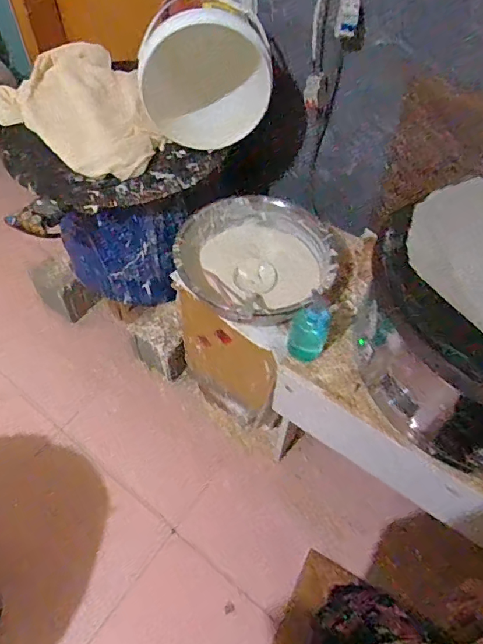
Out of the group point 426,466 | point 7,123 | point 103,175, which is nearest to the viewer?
point 426,466

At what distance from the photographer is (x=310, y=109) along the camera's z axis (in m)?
1.217

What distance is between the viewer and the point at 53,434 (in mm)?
1529

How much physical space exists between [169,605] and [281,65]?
4.768ft

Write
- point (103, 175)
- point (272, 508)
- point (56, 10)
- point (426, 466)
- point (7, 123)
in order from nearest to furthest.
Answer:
point (426, 466), point (103, 175), point (7, 123), point (272, 508), point (56, 10)

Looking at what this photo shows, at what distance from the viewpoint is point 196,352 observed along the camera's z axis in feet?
4.764

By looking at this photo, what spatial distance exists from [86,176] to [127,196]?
0.113 m

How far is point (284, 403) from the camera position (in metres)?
1.128

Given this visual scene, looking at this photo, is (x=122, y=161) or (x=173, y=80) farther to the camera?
(x=173, y=80)

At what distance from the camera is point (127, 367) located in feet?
5.418

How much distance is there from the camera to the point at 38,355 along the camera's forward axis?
65.85 inches

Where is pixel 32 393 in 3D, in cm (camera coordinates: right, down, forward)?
(-72.6, 24.3, 160.8)

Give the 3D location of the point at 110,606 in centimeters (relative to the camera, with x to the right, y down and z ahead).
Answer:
(-34.4, 73.7, 126.5)

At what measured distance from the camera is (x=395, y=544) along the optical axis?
114.8cm

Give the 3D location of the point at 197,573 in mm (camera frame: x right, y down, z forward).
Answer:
(-121, 679, 1321)

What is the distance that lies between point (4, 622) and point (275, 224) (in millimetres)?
1253

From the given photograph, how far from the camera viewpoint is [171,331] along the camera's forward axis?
152.1 cm

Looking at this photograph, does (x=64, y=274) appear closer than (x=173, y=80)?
No

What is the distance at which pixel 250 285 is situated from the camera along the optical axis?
3.770ft

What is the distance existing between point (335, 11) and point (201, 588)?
57.94 inches

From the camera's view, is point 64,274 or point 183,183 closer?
point 183,183

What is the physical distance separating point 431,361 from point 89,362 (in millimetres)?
1232

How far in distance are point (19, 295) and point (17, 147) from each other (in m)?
1.127
